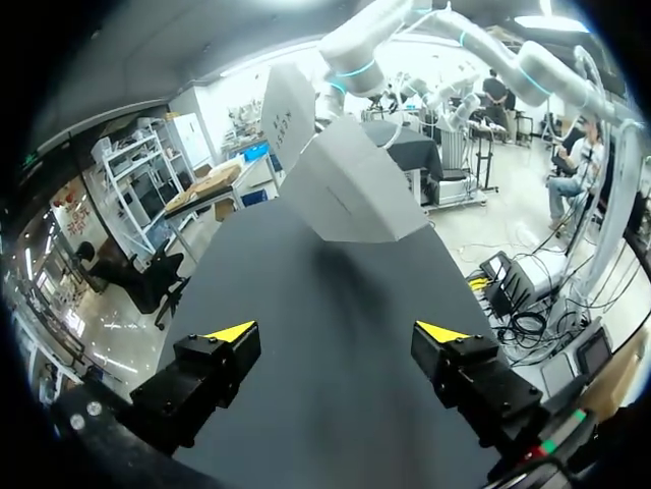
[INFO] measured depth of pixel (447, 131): 1.51 m
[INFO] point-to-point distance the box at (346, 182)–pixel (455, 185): 1.73 m
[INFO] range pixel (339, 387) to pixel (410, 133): 1.49 m
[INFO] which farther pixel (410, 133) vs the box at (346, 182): Pixel (410, 133)
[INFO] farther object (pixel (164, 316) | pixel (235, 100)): Pixel (235, 100)
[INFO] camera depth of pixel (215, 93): 3.14 m
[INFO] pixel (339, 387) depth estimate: 0.27 m
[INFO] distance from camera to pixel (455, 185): 1.53 m
